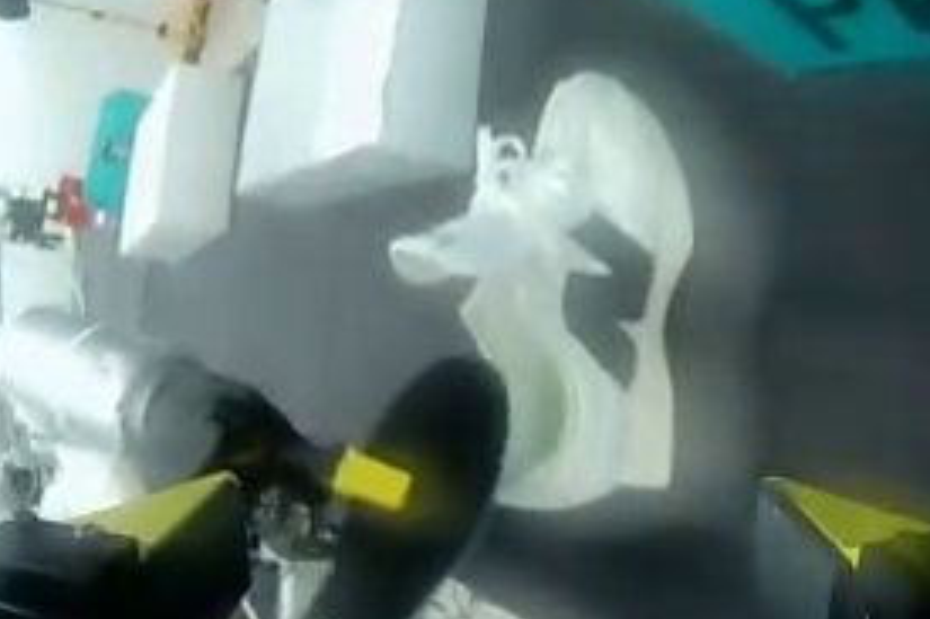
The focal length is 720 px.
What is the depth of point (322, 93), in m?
0.770
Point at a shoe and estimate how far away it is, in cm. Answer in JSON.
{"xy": [573, 241], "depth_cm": 42.8}
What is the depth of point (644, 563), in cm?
43.5
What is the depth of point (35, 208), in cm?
157.3
